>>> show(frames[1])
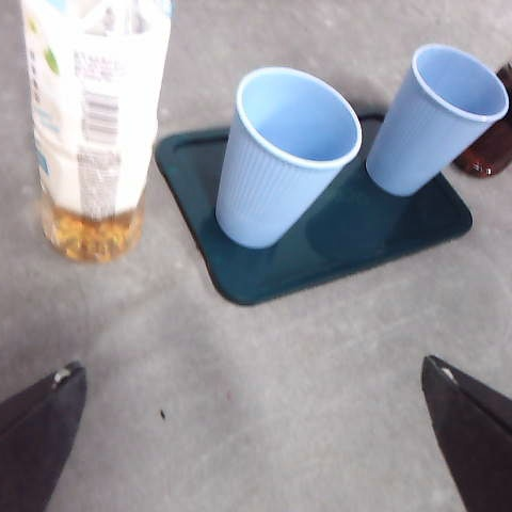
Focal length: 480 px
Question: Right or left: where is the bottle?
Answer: left

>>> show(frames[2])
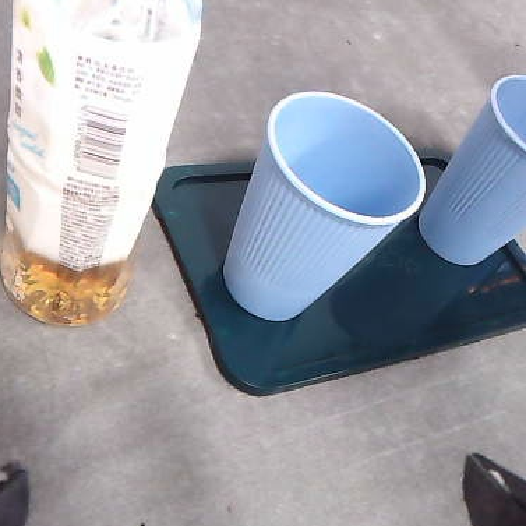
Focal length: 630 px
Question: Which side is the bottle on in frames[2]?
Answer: left

